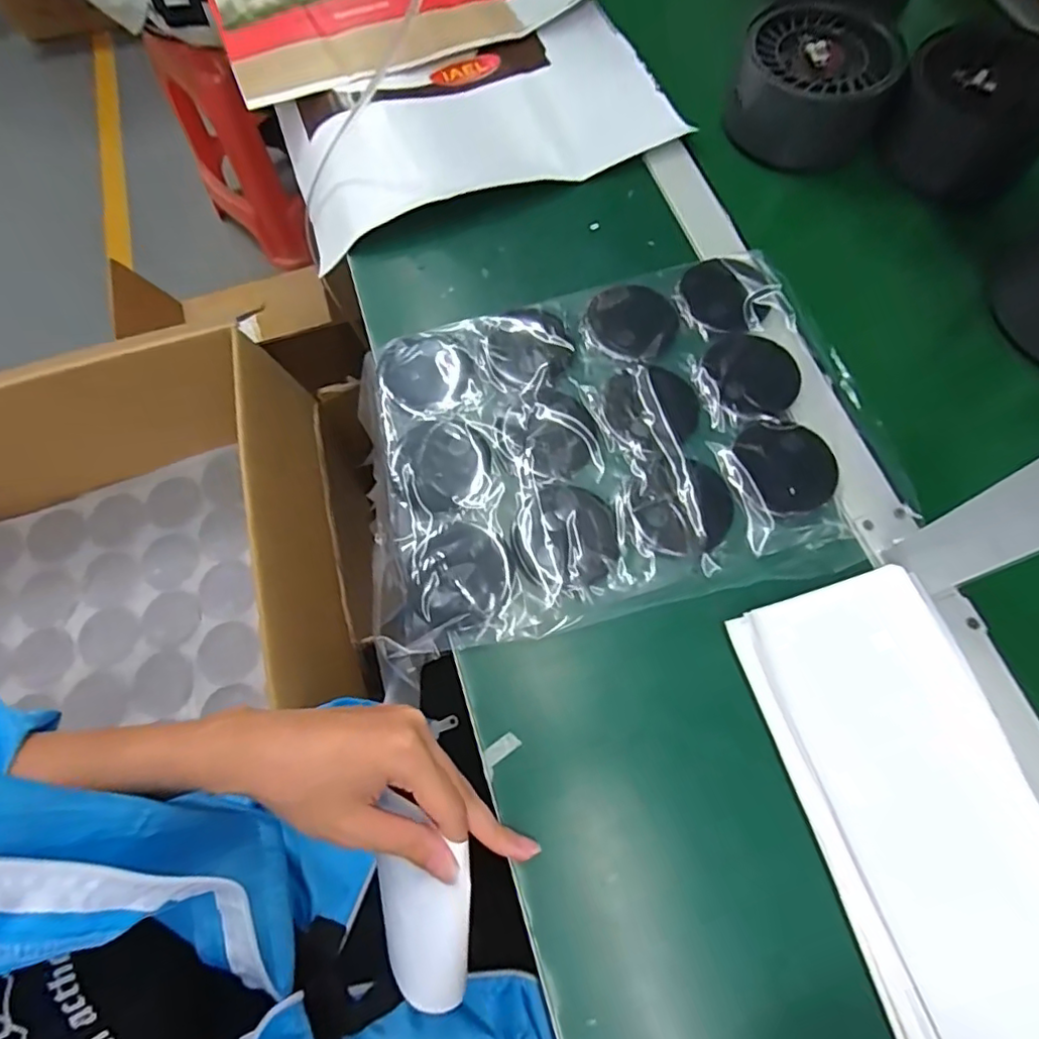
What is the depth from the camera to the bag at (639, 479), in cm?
45.0
